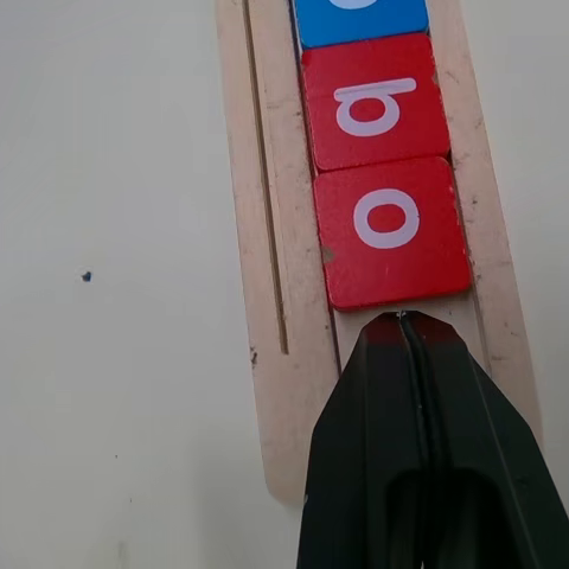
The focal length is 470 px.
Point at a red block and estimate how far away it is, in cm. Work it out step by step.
Position in the image: (371, 91)
Edges: (307, 111), (439, 92)
Span in pixels = √((439 − 307)² + (111 − 92)²) = 133 px
Physical span ≈ 3.2 cm
Depth = focal length × physical span / span in pixels = 470 × 3.2 / 133 = 11.3 cm
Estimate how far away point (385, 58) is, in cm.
11.2
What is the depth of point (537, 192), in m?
0.116
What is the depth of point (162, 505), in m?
0.107
